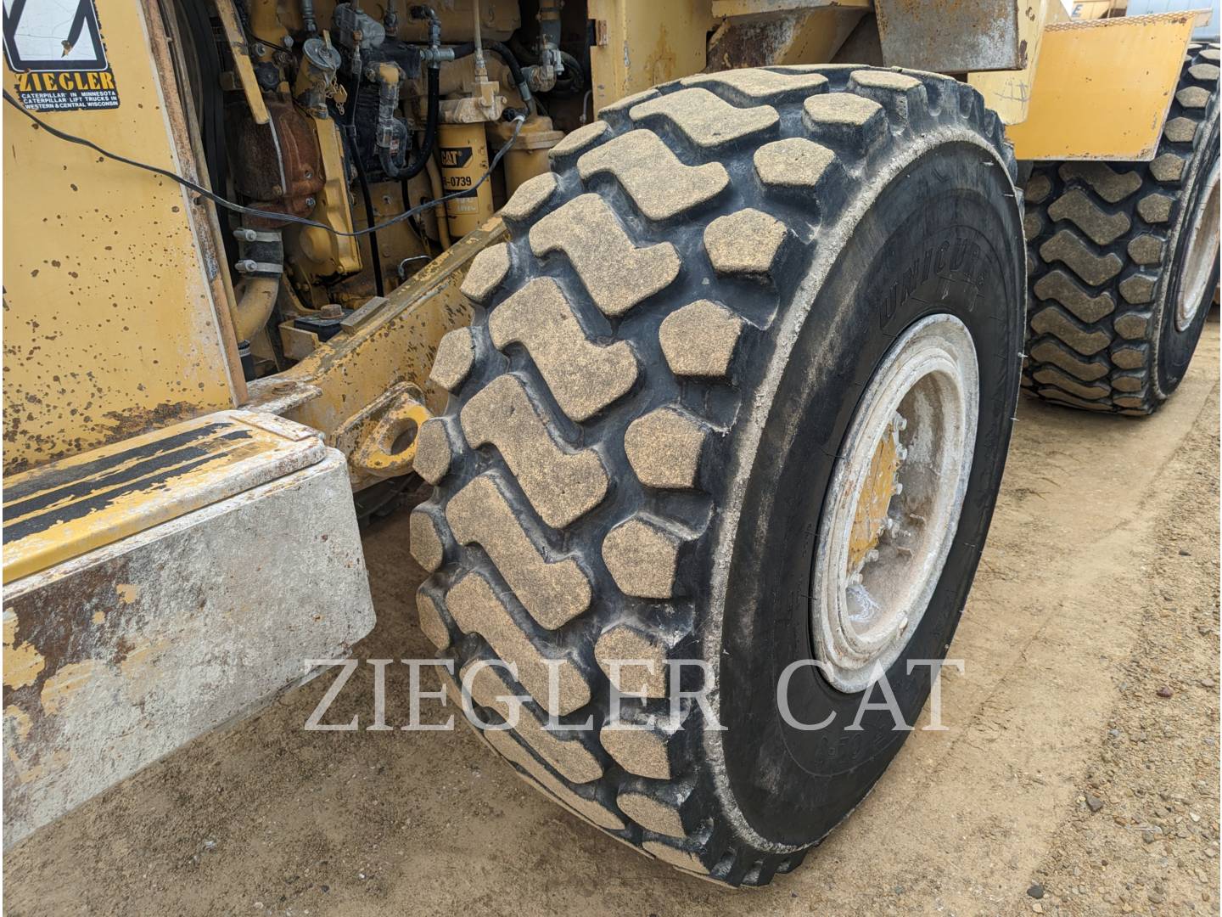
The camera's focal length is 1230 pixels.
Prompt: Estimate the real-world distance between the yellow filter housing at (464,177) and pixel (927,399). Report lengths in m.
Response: 1.09 m

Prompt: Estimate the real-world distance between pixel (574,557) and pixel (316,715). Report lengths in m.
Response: 1.13 m

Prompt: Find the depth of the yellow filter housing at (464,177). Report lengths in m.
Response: 2.66 m

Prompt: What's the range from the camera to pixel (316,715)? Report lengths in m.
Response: 2.70 m

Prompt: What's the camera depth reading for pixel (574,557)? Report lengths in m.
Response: 1.83 m

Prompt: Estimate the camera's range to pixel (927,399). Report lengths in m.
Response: 2.38 m

